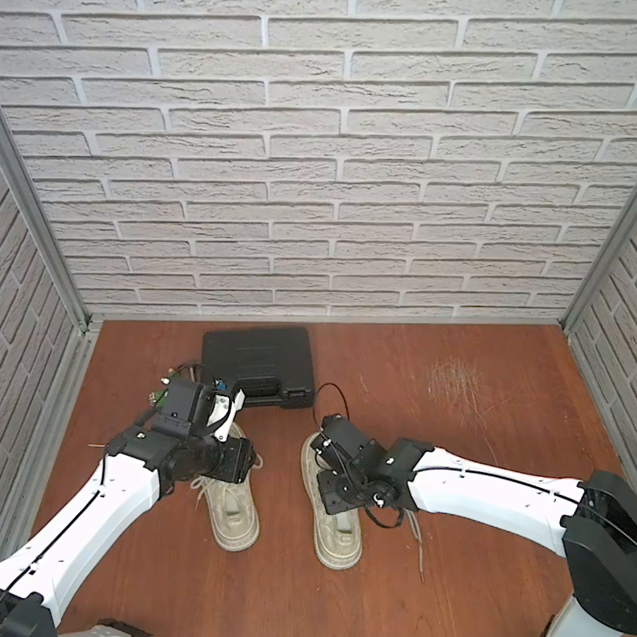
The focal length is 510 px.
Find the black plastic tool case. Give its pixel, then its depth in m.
(266, 363), 1.101 m
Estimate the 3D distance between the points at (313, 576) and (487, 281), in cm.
76.3
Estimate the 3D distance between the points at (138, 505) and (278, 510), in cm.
41.7
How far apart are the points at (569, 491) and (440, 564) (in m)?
0.436
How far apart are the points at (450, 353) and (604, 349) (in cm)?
33.5
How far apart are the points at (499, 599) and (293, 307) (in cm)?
75.6
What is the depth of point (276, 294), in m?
1.218
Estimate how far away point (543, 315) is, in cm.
126.5
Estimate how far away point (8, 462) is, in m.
0.973
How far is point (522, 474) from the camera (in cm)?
53.9
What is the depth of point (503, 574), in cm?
86.2
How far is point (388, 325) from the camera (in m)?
1.230
